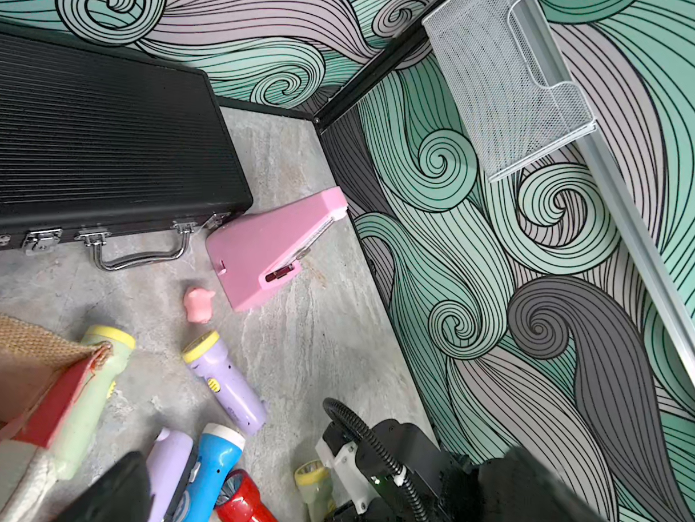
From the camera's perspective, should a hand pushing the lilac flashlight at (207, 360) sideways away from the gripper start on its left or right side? Right
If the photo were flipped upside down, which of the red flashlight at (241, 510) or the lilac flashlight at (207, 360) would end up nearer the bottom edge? The lilac flashlight
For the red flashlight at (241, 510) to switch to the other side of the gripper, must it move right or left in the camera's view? Right
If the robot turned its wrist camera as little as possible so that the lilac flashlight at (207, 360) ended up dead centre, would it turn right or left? Left
